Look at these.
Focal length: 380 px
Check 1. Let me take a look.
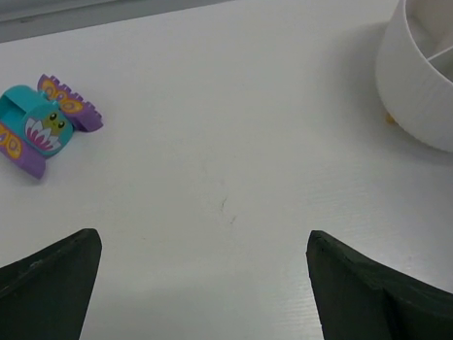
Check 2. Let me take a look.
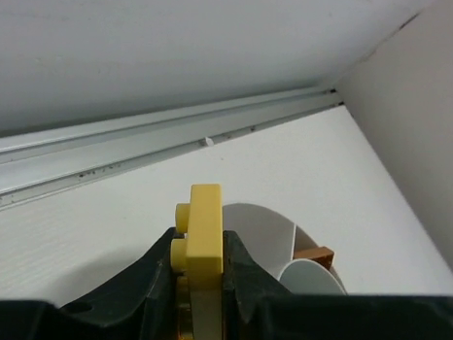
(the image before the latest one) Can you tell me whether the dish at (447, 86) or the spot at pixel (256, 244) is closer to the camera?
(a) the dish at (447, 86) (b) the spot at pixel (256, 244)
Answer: (a)
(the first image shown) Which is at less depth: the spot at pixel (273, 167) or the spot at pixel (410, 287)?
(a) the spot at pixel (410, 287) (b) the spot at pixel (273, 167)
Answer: (a)
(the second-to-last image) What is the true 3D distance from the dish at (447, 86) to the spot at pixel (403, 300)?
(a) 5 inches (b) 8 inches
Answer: (b)
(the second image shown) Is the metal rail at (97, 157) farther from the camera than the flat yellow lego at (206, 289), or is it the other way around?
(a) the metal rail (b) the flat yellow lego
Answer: (a)
